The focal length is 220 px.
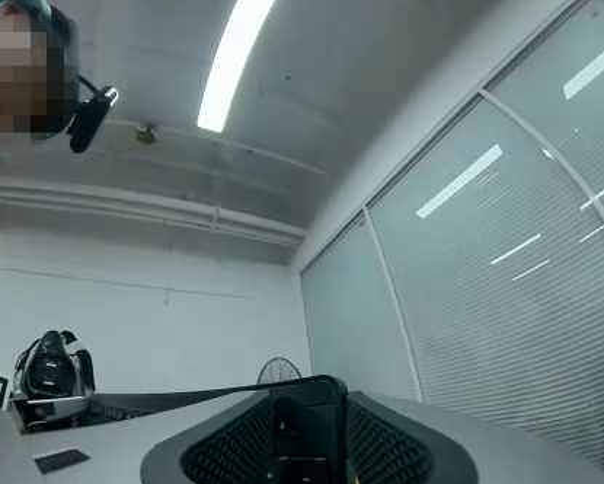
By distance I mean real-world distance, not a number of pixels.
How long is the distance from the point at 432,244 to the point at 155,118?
7.173 ft

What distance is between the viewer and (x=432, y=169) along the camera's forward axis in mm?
895

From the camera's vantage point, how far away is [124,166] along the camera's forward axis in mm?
1740

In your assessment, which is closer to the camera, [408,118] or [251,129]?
[408,118]

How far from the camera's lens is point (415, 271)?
92.6 centimetres

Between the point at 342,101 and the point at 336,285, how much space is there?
1.48 meters

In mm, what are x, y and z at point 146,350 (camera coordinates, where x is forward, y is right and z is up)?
(1351, -1199, -770)

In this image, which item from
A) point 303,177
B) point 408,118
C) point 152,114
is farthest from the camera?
point 303,177

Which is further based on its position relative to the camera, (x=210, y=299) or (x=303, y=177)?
(x=303, y=177)

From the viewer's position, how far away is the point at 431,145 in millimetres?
909

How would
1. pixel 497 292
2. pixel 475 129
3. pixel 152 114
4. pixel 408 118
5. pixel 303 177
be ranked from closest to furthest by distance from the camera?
pixel 497 292, pixel 475 129, pixel 408 118, pixel 152 114, pixel 303 177

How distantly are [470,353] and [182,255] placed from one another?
2124mm

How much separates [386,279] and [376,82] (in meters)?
1.38

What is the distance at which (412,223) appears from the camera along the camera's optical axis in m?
0.98

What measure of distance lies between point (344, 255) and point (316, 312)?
58.6cm

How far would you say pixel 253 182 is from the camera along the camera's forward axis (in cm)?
215.7

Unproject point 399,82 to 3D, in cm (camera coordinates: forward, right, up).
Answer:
(129.8, 63.3, 110.7)

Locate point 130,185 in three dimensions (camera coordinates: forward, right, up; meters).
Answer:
(1.801, -1.591, 0.574)

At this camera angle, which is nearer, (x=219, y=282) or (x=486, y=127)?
(x=486, y=127)

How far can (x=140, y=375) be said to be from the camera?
1.24 m

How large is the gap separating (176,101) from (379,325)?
214.9 centimetres

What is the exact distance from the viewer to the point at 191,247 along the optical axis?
193.2 cm

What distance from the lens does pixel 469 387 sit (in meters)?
0.56
